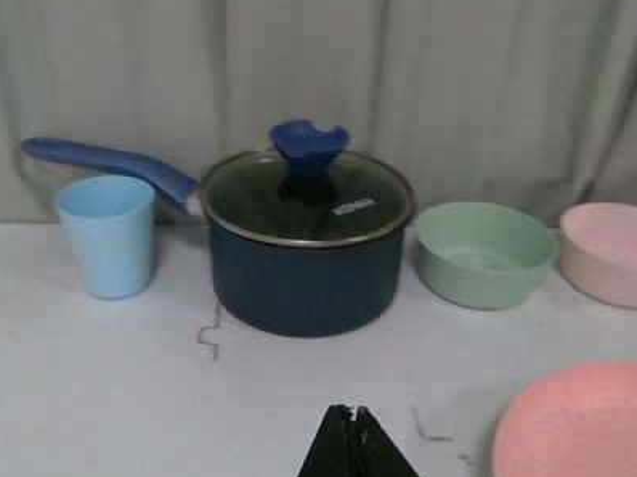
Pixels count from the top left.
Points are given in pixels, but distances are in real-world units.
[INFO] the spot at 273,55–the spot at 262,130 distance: 6.7 cm
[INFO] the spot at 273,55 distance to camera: 52.1 cm
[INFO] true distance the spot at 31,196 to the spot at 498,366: 44.1 cm
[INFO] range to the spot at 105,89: 52.9 cm
